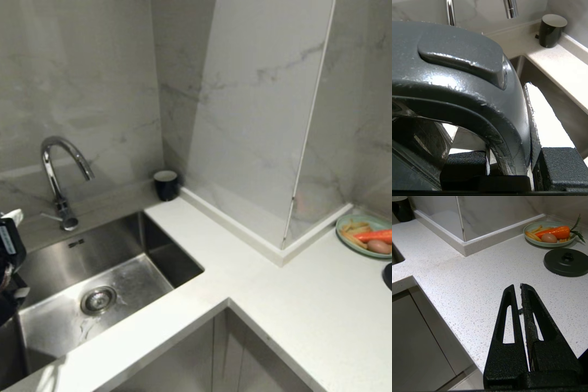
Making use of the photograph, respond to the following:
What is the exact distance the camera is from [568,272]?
0.48 m

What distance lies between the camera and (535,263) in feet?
1.80

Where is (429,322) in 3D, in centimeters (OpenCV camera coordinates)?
(-23.7, 11.2, 72.2)

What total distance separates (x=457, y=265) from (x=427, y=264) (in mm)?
102

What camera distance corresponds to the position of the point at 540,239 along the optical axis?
627mm

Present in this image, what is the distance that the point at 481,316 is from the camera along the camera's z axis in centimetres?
41.2

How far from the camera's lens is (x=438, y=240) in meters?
0.72

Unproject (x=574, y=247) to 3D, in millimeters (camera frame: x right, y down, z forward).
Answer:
(304, -168, 601)

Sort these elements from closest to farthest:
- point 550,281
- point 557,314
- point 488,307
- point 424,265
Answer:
point 557,314
point 488,307
point 550,281
point 424,265

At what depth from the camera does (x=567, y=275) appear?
48.7cm

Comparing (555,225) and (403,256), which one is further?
(555,225)

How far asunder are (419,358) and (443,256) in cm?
47.3

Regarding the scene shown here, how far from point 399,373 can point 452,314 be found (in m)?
0.54

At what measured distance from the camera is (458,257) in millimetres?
615

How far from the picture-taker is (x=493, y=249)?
0.64 metres

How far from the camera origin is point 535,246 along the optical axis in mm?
629

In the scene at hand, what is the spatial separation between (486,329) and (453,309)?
105mm

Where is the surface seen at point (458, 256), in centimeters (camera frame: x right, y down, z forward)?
(-10.8, -13.0, 61.8)

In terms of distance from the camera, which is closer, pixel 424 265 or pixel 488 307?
pixel 488 307

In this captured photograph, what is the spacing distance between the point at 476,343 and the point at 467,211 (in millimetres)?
402

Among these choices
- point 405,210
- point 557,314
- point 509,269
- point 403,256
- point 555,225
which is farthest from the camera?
point 405,210

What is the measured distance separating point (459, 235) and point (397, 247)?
26.5 centimetres

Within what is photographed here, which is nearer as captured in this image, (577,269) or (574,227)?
(577,269)
